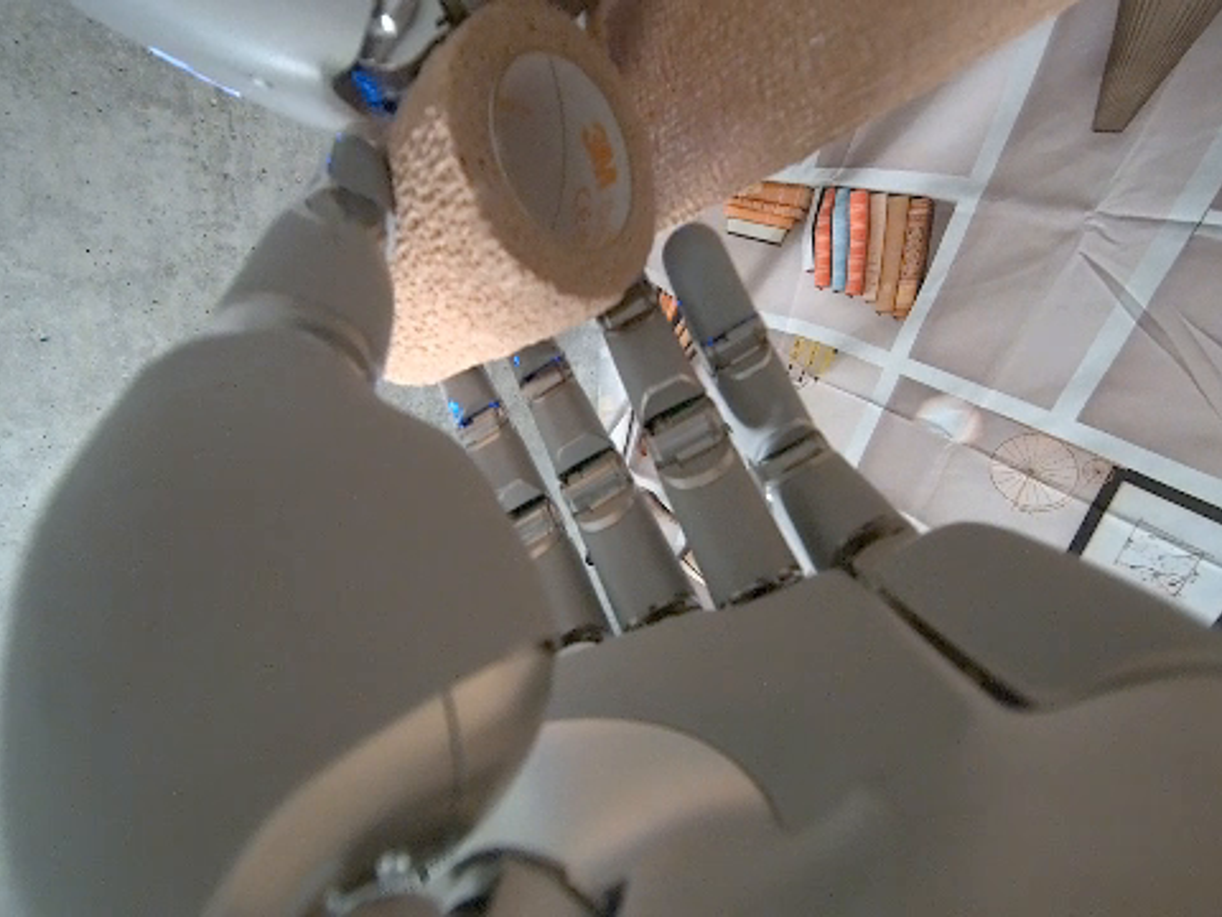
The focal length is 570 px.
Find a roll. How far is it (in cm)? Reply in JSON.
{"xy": [520, 166], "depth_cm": 10.0}
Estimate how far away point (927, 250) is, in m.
0.56
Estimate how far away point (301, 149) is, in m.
0.66
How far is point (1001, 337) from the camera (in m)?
0.52
